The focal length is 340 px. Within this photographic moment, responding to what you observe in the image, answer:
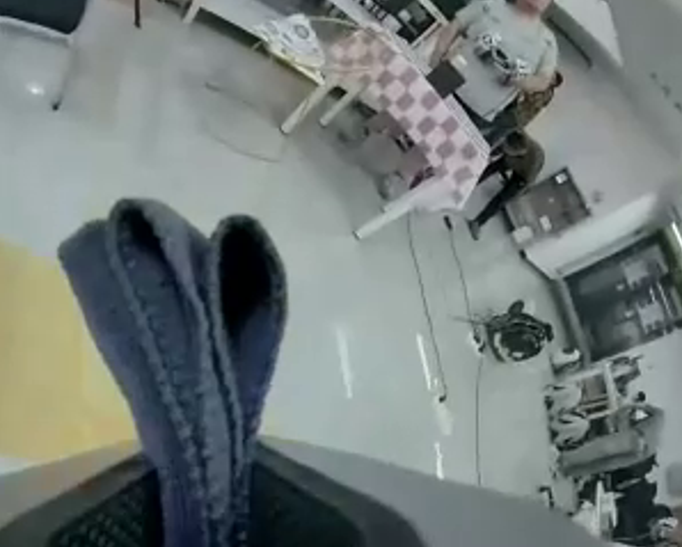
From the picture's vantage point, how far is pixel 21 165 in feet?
2.358

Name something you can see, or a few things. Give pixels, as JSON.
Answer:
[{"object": "cloth", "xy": [179, 353]}]

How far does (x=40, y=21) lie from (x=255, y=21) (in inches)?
67.25

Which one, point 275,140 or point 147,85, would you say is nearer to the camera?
point 147,85

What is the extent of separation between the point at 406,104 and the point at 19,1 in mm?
1527

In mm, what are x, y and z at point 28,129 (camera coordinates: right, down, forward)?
(-985, -498, 763)

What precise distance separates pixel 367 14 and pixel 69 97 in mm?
2206

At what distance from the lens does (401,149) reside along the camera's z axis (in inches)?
127.45

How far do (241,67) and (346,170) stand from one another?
92.4 cm

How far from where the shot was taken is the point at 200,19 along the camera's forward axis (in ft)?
5.850

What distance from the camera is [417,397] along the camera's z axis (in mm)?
1866

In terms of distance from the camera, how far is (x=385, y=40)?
4.788 feet

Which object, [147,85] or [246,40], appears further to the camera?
[246,40]

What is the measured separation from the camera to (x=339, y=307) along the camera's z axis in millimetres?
1636

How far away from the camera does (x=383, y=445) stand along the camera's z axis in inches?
60.39

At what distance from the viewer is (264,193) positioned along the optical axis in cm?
153.6

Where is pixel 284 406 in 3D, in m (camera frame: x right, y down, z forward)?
(-0.180, 0.478, 1.202)

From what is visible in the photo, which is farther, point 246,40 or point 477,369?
point 477,369
